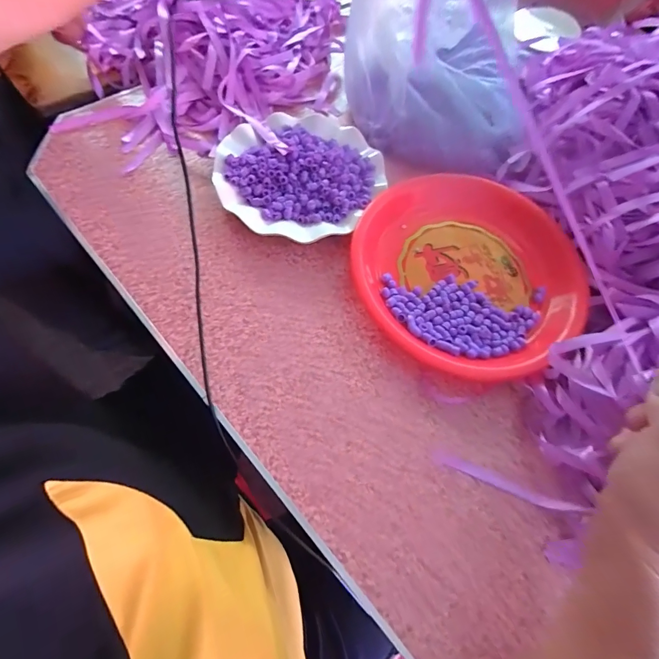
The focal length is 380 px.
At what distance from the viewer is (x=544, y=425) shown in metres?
0.33

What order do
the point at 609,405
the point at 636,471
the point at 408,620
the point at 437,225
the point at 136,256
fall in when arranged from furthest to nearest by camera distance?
1. the point at 437,225
2. the point at 136,256
3. the point at 609,405
4. the point at 408,620
5. the point at 636,471

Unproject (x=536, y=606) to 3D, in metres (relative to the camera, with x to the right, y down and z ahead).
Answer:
(0.147, 0.196, 0.269)

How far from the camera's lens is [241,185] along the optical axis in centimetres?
40.0

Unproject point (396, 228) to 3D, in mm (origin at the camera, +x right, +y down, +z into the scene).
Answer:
(71, -108, 402)

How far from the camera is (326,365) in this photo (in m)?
0.34

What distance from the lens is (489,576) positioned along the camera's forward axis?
27.7 cm

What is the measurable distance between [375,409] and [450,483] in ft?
0.27

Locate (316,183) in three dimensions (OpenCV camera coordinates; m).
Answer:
(-0.014, -0.156, 0.405)

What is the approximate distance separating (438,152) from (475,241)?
5.00 inches

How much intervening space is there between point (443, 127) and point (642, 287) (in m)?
0.27

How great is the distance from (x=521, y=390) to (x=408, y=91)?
1.131ft

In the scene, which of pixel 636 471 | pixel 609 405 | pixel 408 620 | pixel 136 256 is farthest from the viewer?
pixel 136 256

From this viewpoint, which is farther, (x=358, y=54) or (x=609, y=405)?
(x=358, y=54)

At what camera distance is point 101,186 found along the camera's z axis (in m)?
0.41

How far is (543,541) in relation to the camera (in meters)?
0.29

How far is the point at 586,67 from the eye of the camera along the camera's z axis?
0.48 meters

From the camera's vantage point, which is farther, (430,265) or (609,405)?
(430,265)

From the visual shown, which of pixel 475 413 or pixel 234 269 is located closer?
pixel 475 413

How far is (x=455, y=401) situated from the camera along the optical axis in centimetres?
33.4

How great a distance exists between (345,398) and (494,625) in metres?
0.19

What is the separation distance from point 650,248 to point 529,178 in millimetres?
145

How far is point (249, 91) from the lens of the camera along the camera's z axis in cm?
48.2
